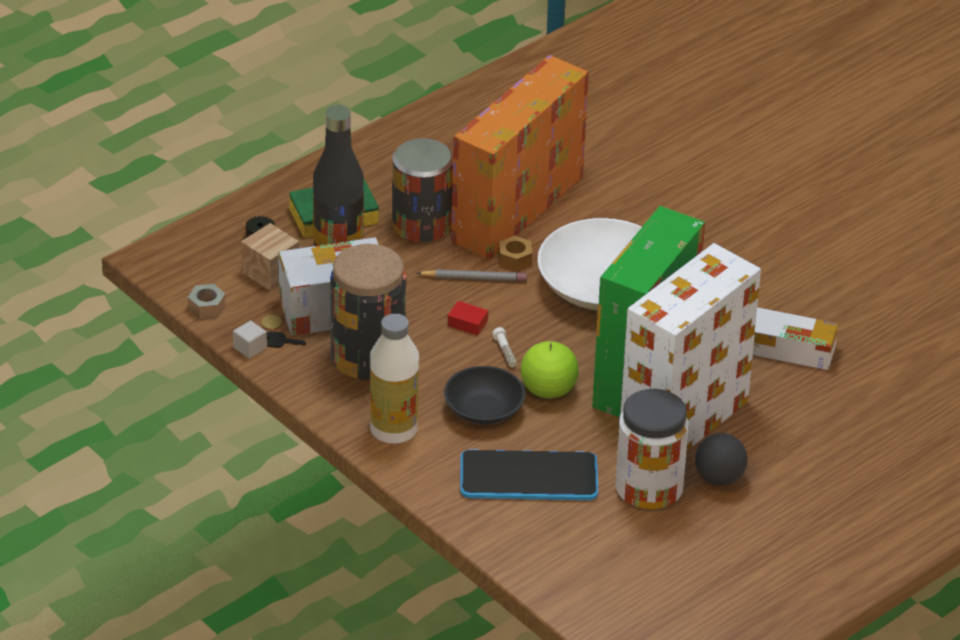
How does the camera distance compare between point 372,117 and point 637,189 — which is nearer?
point 637,189

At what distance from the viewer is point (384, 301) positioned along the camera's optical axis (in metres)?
4.00

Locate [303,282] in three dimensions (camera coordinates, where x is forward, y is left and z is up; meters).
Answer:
(4.089, 0.206, 0.044)

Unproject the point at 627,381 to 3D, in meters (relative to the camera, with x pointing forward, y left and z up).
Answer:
(3.938, -0.165, -0.069)

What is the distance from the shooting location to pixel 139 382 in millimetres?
5084

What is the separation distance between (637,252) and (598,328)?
97mm

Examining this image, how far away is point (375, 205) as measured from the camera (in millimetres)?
4277

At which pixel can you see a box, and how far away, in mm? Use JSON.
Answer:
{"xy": [519, 156], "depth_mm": 4201}

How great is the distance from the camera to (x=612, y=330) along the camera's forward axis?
3959 millimetres

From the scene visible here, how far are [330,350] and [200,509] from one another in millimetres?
833

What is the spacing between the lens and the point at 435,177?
420.0 centimetres

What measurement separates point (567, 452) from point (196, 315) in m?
0.49

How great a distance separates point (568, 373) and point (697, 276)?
0.21 meters

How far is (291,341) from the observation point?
4.12 m

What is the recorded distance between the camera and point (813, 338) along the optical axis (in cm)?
409.3

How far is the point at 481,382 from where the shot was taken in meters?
4.06

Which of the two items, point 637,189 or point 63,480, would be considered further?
point 63,480

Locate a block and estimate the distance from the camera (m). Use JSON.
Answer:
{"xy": [467, 318], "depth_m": 4.137}

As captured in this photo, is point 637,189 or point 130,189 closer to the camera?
point 637,189
